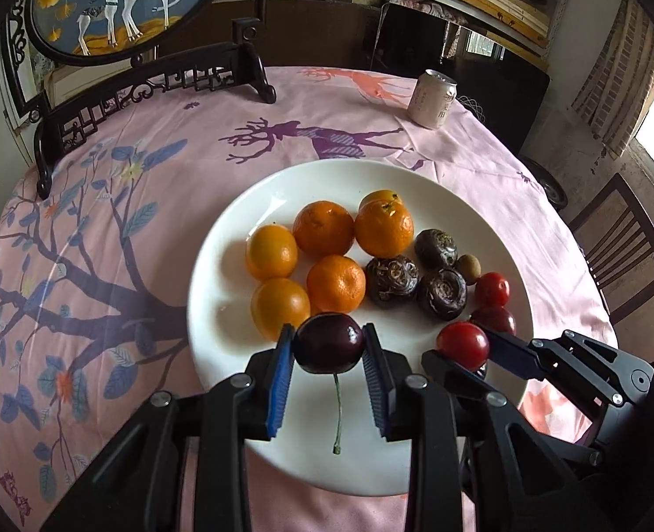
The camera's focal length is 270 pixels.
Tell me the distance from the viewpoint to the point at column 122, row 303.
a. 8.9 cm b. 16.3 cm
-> b
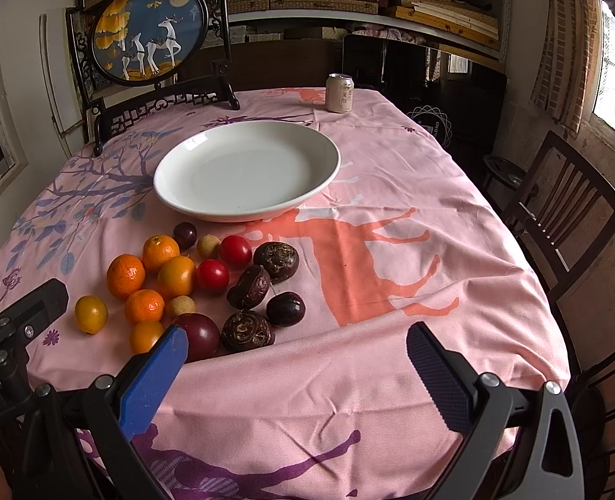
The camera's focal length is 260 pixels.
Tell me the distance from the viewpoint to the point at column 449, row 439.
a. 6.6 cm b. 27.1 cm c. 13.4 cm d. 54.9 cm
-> c
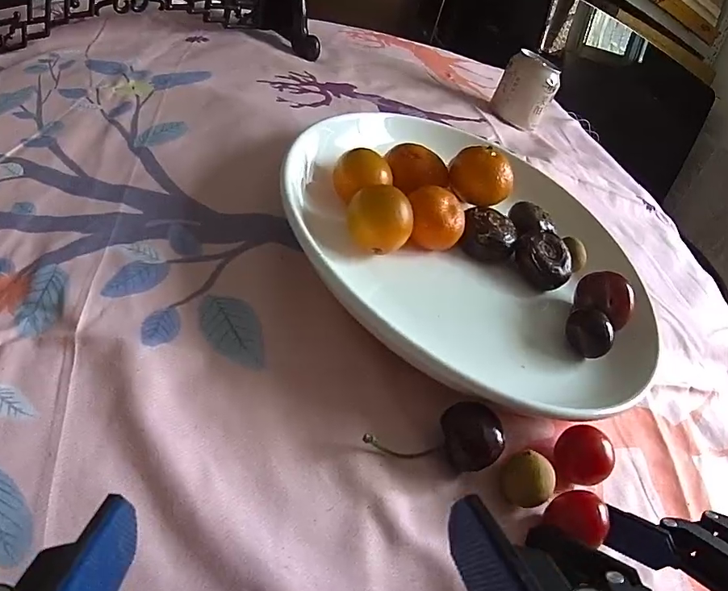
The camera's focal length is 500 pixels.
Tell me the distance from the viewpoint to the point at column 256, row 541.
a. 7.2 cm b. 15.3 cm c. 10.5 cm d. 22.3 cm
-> b
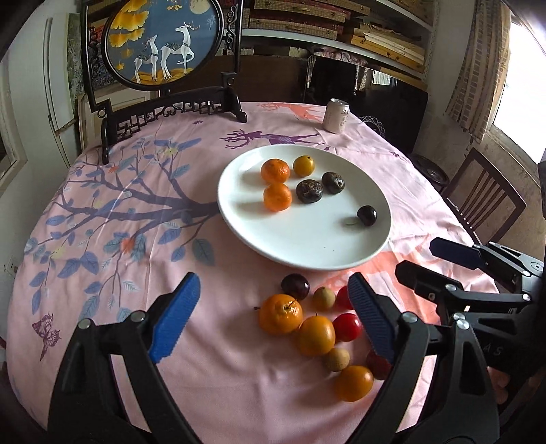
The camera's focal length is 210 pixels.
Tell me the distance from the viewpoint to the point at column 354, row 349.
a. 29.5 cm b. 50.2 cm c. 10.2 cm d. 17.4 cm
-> d
